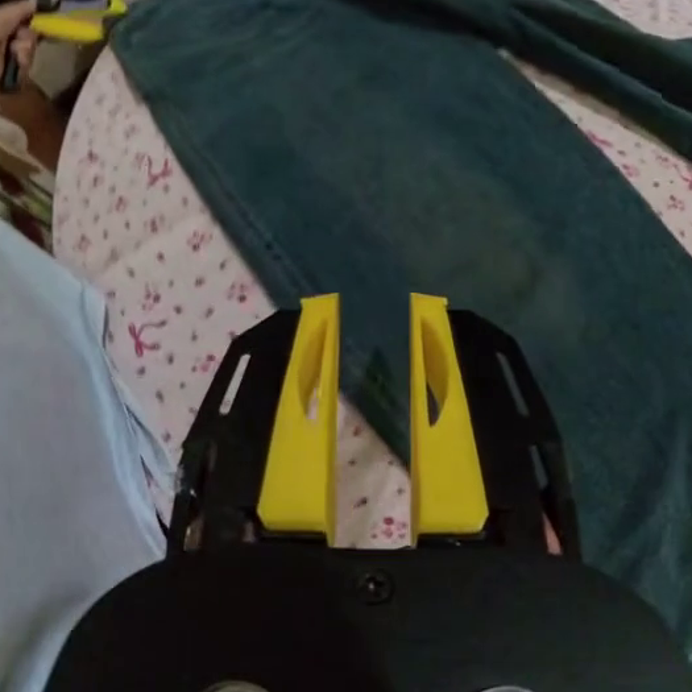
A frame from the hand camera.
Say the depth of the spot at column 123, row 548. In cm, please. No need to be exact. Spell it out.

twenty-five centimetres

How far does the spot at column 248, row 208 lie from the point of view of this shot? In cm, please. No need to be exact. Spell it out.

thirty centimetres

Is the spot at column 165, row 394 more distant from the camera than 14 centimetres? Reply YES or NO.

YES

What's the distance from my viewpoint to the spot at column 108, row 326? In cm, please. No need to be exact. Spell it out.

thirty-one centimetres

